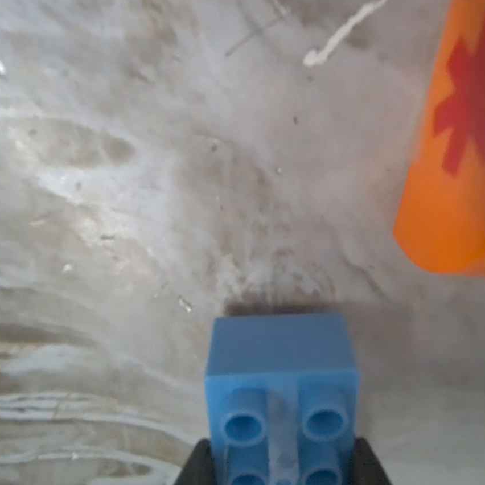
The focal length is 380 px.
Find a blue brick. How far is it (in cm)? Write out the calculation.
Location: (283, 378)
Edge pixels: (213, 451), (352, 445)
Apparent size = √((352 - 213)² + (451 - 445)²) = 139 px
Actual size ≈ 3.0 cm
Depth = focal length × actual size / apparent size = 380 × 3.0 / 139 = 8.2 cm
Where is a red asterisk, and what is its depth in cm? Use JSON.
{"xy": [484, 74], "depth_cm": 5.9}
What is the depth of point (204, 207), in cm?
8.6
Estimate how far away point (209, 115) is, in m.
0.08
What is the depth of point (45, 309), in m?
0.09
